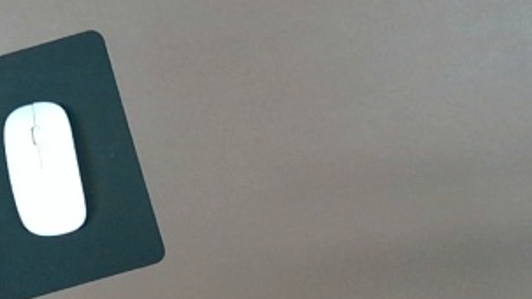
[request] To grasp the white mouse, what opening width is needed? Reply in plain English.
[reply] 5.8 centimetres or so.
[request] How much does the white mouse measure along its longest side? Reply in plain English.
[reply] Maybe 11.2 centimetres.
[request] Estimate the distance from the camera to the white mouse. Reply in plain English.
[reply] The depth is 57.2 centimetres.
